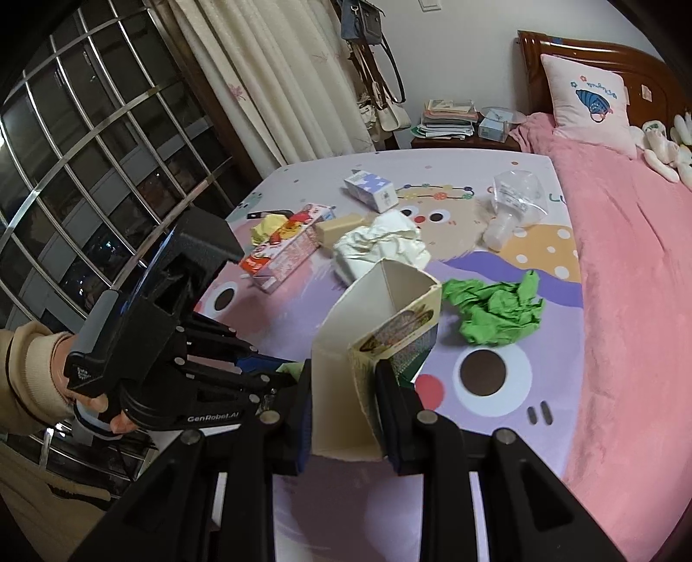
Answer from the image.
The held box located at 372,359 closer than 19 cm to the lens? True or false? True.
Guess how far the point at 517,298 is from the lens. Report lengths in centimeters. 17.0 cm.
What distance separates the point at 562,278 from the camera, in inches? 7.8 in.
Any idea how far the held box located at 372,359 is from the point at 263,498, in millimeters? 76 mm.
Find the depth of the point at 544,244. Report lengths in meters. 0.228 m.
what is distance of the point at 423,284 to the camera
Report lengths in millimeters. 108 mm.
